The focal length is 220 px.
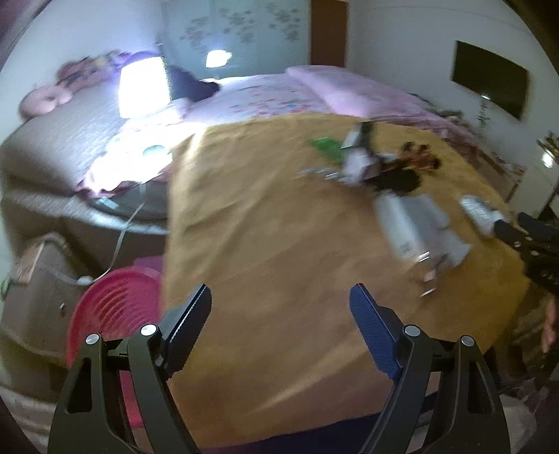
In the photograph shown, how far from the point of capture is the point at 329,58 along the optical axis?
9.116 ft

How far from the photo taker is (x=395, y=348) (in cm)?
6.3

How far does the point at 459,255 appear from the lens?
0.563 feet

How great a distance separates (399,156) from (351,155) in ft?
0.553

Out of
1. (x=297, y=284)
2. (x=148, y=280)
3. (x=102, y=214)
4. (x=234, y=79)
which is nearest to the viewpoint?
(x=297, y=284)

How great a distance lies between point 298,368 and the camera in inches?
4.81

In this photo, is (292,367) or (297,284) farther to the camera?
(297,284)

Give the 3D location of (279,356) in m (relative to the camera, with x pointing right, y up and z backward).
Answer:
(0.000, -0.084, -0.128)

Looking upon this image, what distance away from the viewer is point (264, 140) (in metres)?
0.329

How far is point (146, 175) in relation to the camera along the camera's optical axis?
0.587 m

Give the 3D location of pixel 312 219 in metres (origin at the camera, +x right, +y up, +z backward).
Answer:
(0.033, 0.013, -0.213)

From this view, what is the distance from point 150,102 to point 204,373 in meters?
0.724

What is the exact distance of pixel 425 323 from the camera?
0.451 feet

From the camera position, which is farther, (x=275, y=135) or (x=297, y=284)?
(x=275, y=135)

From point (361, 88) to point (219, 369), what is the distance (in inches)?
46.11

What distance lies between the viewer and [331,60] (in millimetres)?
2819

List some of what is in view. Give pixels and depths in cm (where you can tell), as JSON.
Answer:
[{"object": "wrapper", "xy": [479, 210]}, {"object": "brown cabinet", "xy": [38, 286]}, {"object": "pink basket", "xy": [115, 314], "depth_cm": 24.1}]

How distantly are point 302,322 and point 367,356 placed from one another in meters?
0.055
